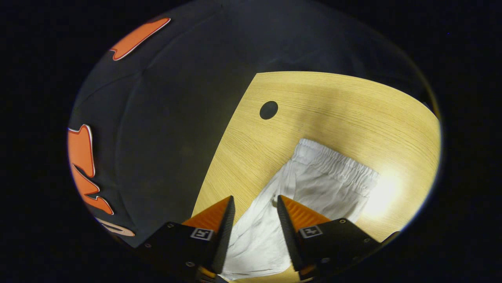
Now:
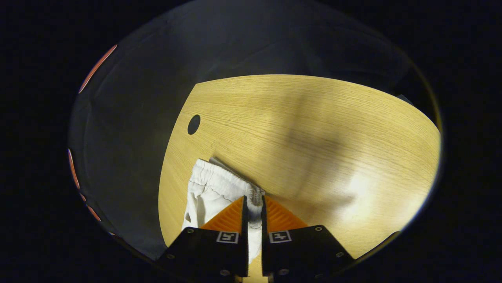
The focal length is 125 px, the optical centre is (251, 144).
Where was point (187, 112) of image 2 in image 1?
[254, 98]
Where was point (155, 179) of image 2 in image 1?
[204, 166]
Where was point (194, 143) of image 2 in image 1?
[273, 127]
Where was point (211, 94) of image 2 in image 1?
[287, 83]
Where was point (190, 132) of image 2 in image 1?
[264, 117]
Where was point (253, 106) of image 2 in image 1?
[340, 98]
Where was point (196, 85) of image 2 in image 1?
[257, 74]
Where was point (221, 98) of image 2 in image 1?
[302, 88]
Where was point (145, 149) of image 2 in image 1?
[200, 132]
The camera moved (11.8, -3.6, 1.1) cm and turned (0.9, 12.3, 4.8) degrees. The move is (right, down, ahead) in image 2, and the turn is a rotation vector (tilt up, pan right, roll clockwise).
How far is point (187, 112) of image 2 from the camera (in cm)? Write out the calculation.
Match in image 1: (254, 98)
Lens distortion: too large to triangulate
Depth ≈ 33.7 cm
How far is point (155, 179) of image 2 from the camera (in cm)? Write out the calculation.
Match in image 1: (204, 166)
Lens distortion: too large to triangulate
Depth ≈ 34.8 cm
